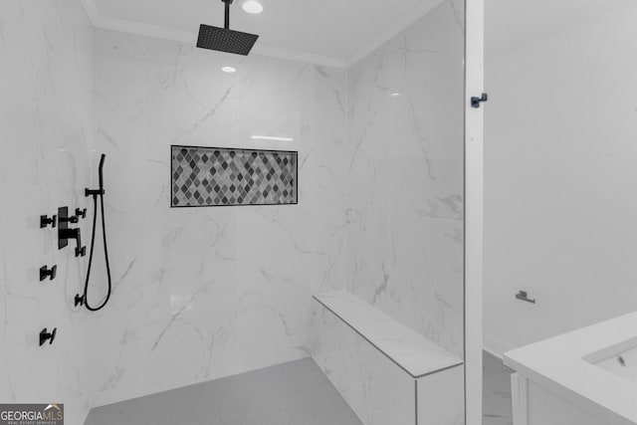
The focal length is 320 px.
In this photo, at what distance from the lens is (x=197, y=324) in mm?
2436

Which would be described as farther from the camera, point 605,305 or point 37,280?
point 605,305

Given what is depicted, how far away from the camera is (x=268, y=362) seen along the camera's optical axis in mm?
2672

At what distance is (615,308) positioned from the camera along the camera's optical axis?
212cm

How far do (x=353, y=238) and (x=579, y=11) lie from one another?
222 cm

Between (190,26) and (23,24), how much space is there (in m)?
1.21

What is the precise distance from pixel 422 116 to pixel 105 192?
2134mm

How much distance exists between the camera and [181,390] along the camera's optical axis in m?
2.36

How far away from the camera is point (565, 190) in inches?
93.8

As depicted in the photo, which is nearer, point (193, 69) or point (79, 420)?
point (79, 420)

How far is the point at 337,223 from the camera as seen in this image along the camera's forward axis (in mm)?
2918

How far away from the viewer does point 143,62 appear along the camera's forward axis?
7.34 feet

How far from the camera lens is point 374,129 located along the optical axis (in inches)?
98.9

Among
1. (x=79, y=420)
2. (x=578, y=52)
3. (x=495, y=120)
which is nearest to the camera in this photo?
(x=79, y=420)

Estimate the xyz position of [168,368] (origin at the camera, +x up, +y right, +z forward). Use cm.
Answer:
(-114, -109, 236)

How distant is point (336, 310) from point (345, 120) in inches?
64.7

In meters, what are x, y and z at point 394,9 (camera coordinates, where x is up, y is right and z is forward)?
(1.28, 0.48, 2.04)

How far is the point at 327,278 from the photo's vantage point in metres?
2.89

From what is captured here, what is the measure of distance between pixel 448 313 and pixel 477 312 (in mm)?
152

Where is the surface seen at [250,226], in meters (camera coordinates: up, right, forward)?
(-0.11, -0.55, 2.59)

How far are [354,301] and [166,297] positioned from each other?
4.78 ft

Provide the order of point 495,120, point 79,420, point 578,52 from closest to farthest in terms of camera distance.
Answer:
point 79,420 < point 578,52 < point 495,120

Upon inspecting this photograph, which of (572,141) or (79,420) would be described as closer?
(79,420)
